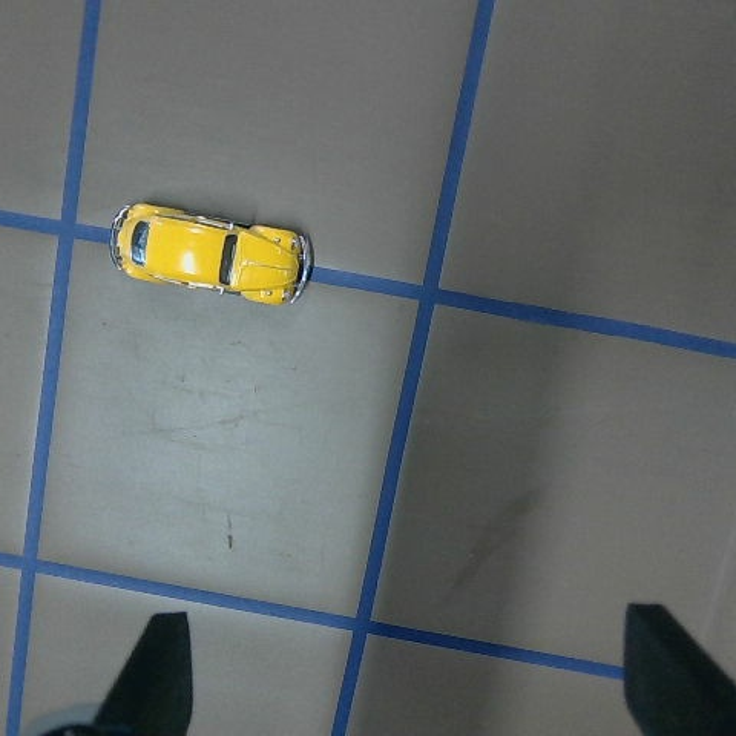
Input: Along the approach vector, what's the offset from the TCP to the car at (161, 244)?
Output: About 27.7 centimetres, forward only.
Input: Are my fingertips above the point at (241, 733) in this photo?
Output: Yes.
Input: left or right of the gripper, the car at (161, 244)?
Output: From what I can see, left.
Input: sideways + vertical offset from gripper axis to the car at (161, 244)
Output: The gripper should go 12.4 centimetres to the left and 10.4 centimetres up.
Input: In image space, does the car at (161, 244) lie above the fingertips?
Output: Yes.
